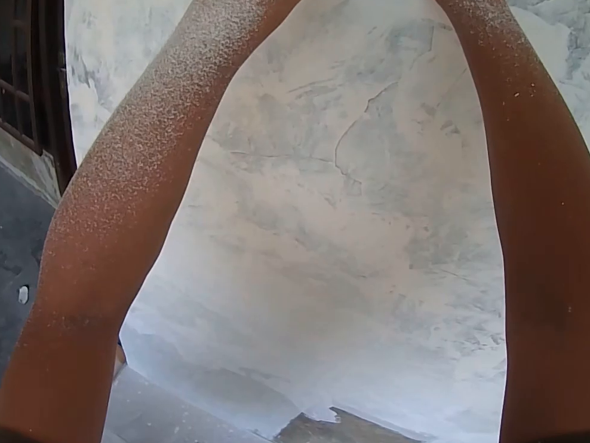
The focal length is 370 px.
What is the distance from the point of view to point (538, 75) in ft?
0.597

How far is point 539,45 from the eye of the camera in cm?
25.1

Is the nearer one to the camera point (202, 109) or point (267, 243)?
point (202, 109)

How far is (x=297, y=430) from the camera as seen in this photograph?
1115 millimetres

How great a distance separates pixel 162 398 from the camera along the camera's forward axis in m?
1.366

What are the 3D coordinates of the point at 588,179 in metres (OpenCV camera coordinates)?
(0.158, -0.020, 0.149)

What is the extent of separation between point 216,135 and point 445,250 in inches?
13.07

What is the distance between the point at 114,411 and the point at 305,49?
1569mm

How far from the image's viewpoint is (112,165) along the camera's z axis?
18.6 cm

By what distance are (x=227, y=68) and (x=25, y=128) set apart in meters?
1.912

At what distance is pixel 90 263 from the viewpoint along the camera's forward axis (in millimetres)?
194

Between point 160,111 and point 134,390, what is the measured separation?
1.546m

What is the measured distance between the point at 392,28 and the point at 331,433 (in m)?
1.118

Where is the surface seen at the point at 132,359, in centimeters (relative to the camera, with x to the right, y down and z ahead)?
(-67.0, 58.2, 134.8)

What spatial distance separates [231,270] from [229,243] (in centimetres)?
6.6

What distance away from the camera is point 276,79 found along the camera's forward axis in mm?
383

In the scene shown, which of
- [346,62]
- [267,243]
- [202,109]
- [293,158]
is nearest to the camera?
[202,109]

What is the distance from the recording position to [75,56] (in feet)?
1.551

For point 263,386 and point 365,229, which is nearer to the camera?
point 365,229

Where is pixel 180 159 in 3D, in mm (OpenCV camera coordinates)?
(-66, -35, 200)

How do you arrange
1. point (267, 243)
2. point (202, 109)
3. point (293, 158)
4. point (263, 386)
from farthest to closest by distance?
1. point (263, 386)
2. point (267, 243)
3. point (293, 158)
4. point (202, 109)

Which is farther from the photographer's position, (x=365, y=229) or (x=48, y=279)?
(x=365, y=229)

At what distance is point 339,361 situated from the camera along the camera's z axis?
2.332 ft
